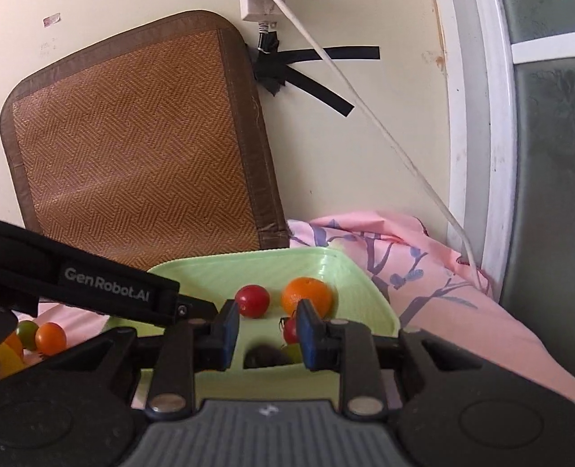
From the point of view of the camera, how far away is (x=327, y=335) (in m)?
0.102

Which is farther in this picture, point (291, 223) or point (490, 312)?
point (291, 223)

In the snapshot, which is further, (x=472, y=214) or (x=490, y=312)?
(x=472, y=214)

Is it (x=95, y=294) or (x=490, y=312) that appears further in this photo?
(x=490, y=312)

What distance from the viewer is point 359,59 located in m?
0.385

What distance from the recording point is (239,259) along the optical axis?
11.78 inches

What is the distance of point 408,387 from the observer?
7.4 cm

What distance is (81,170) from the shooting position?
0.380m

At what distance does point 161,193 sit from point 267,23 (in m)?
0.248

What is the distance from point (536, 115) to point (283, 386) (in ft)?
1.148

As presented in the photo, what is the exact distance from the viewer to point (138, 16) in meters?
0.339

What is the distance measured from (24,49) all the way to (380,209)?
58.4 cm

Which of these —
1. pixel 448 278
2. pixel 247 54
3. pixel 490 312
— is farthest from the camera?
pixel 247 54

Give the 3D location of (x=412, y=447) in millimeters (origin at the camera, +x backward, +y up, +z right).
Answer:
(-43, -34, 21)

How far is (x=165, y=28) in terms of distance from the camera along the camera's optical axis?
33.6cm

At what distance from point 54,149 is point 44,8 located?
9.10 inches

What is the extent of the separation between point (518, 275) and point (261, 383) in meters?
0.351

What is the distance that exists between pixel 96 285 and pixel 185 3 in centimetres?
40.3

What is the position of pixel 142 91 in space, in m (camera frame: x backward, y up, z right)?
(-0.356, 0.175, -0.176)

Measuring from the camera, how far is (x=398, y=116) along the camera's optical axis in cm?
41.2

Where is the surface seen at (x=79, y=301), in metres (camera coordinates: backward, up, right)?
(-0.093, -0.023, -0.067)

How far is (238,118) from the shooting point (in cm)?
37.2

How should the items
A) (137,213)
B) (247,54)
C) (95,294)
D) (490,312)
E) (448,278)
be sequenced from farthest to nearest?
(137,213) > (247,54) > (448,278) > (490,312) > (95,294)
